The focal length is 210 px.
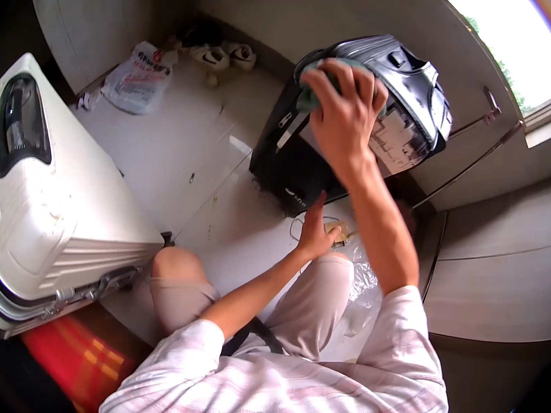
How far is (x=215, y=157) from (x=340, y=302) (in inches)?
27.61

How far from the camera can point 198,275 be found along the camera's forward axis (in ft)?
1.276

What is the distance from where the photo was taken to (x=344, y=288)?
48.1 centimetres

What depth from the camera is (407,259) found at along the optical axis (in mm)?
269

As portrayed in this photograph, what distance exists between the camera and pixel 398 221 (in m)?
0.272

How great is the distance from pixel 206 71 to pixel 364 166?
963 millimetres

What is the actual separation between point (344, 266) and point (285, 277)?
16.0 cm

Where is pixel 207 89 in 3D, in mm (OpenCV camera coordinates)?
(-319, -552, 854)

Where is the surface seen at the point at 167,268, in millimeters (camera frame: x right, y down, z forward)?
(-204, 119, 350)

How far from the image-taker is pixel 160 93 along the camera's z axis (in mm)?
777

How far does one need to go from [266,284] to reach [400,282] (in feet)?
0.836

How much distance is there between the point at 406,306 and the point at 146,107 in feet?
3.578

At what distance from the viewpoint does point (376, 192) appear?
26.4 cm

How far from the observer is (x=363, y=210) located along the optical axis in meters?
0.283

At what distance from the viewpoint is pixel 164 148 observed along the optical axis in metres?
0.757

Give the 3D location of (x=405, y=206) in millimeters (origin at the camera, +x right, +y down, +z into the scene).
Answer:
(675, 4, 944)

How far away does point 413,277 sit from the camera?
0.276m
